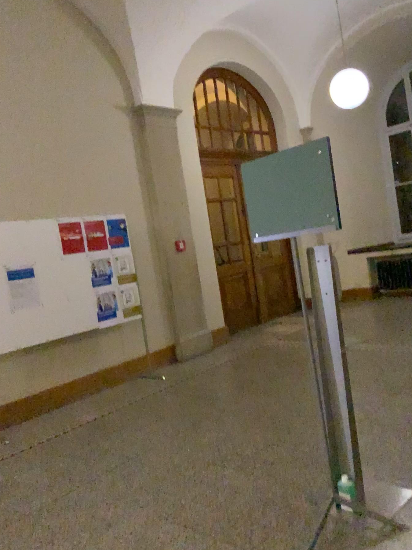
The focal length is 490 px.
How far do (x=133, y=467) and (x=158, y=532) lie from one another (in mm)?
850

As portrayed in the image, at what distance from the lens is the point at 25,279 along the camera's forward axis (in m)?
4.66

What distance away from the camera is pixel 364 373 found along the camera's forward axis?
4705 mm

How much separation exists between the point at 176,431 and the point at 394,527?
6.56ft

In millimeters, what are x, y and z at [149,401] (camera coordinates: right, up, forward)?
(-565, -1253, 4889)

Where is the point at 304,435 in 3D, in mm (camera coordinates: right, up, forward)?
(706, -1145, 3507)

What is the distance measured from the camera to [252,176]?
93.7 inches

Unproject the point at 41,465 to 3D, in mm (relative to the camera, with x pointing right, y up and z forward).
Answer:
(-1220, -1410, 3664)

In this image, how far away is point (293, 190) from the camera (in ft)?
7.31

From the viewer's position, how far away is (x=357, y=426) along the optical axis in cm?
348

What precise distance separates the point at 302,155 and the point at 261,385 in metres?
3.16

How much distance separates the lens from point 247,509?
266 cm

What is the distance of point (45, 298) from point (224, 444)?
7.70 ft

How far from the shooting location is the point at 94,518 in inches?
110

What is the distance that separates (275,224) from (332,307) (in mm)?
561

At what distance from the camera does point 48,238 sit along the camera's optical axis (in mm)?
4877

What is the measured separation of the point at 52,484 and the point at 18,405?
176 cm

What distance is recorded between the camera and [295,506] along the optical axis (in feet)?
8.52
